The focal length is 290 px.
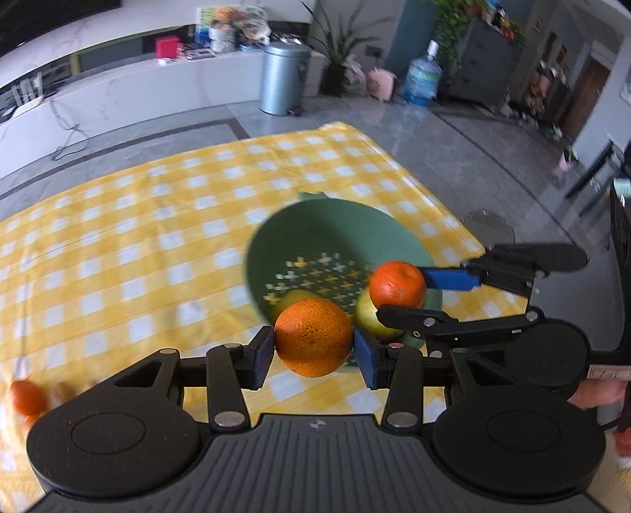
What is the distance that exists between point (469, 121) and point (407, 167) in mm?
1494

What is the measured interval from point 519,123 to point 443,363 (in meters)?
4.38

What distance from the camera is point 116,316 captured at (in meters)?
0.28

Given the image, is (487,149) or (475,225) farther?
(487,149)

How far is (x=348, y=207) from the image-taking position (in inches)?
13.37

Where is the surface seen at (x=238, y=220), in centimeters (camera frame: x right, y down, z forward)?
(-10.9, -6.0, 39.8)

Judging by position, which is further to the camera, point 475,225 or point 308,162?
point 475,225

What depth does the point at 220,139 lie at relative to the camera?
1.26 metres

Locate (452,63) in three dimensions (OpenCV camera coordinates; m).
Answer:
(1.189, -1.745, 1.937)

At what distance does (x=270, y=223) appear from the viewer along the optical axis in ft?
0.98

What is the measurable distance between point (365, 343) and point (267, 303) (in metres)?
0.18

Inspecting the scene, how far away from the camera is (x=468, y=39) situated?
1.72 meters

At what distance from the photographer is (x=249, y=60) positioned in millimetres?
1344

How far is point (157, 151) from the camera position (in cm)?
113.9

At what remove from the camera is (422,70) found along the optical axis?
1.85 m

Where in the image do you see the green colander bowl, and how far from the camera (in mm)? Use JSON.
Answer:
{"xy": [316, 229], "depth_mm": 351}

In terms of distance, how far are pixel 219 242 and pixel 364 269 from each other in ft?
0.63

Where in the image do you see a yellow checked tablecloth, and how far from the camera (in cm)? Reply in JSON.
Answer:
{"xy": [138, 237], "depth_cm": 34.9}

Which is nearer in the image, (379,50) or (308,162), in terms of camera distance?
(308,162)
